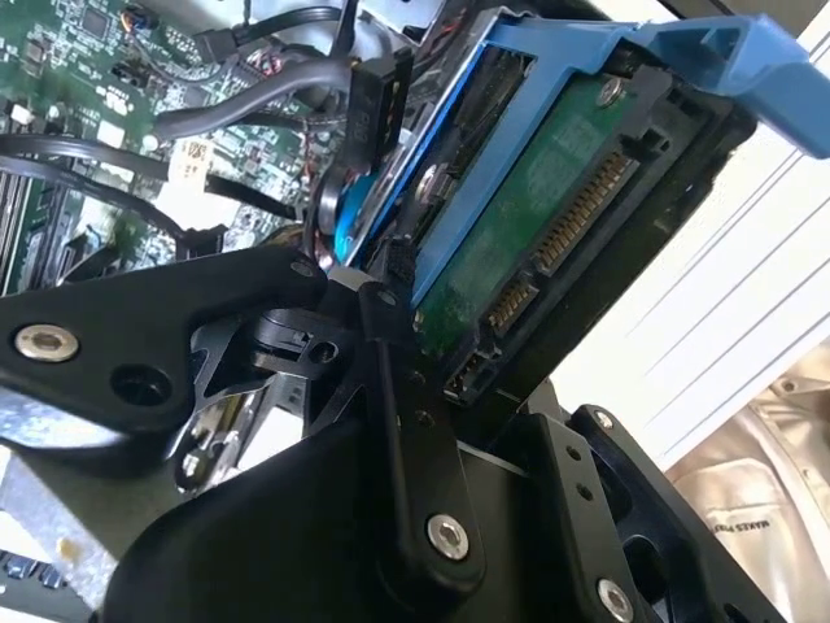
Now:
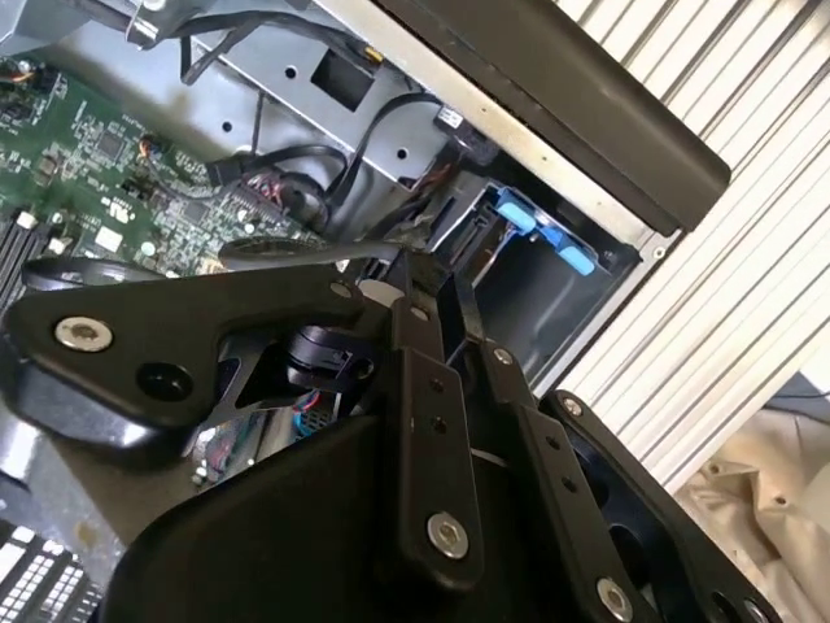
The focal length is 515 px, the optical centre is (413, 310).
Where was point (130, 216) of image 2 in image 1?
[128, 106]
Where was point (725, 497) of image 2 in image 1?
[799, 414]
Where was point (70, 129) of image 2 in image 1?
[51, 5]
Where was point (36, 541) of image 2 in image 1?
hidden
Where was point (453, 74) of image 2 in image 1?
out of view
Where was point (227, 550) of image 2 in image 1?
on the gripper
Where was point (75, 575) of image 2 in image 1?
hidden
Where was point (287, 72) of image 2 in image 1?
out of view
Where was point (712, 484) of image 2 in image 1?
[784, 401]
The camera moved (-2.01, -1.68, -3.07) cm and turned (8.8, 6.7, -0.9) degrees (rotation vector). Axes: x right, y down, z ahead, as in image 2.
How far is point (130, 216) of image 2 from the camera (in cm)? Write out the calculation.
Match in image 1: (128, 106)
Lens distortion: small
Without the rotation = (128, 106) rotated by (-8.8, -6.7, 0.9) degrees = (63, 177)
Disparity in x = 63 − 130 = -67 px
Pixels from centre = 63 − 413 = -350 px
Depth = (focal length × move right − pixels from centre × move ahead) / disparity = (515 × (-2.01) − (-350) × (-3.07)) / (-67) = (-1035.15 − 1074.5) / (-67) = -2109.65 / (-67) = 31.5 cm
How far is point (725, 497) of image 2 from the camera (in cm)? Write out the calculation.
Match in image 1: (799, 414)
Lens distortion: small
Without the rotation = (799, 414) rotated by (-8.8, -6.7, 0.9) degrees = (724, 494)
Disparity in y = 494 − 497 = -3 px, too small to triangulate
Estimated depth ≈ 73.4 cm
